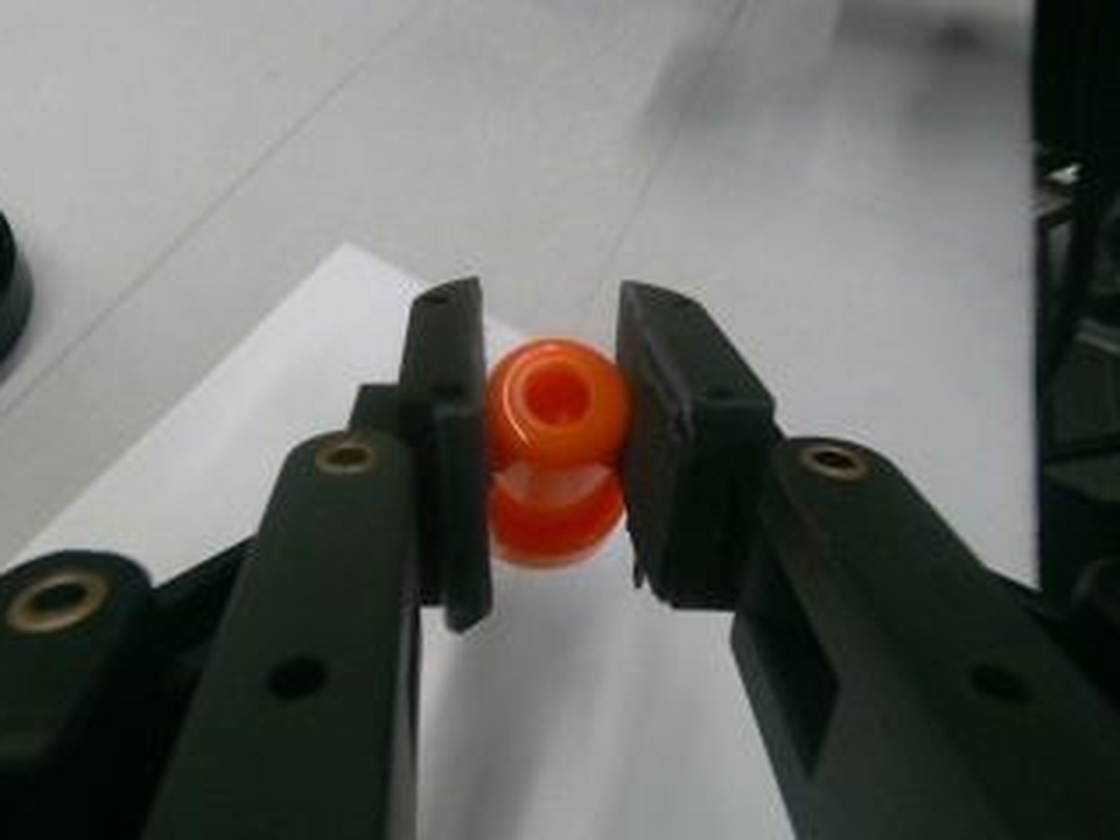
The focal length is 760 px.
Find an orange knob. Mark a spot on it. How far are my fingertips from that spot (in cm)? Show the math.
Where the fingertips would meet: at (530, 387), depth ~ 10.8 cm
Orange knob: at (554, 390), depth ~ 10.0 cm
Forward = object depth - fingertip depth = 10.0 - 10.8 = -0.8 cm
Right of the fingertips ~ 0.3 cm
Down from the fingertips ~ 0.1 cm
Total distance = sqrt(forward**2 + right**2 + down**2) = sqrt((-0.8)**2 + 0.3**2 + 0.1**2) = 0.9 cm
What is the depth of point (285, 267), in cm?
17.6
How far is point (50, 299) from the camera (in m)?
0.162
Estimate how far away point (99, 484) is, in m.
0.140
